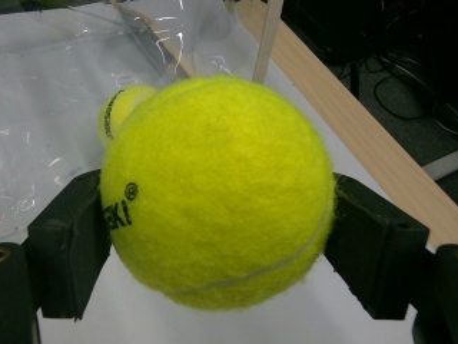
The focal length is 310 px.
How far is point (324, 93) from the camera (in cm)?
40.4
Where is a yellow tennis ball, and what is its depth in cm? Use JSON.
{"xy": [216, 182], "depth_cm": 6.6}
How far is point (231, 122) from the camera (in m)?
0.07
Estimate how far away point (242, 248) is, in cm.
6.7
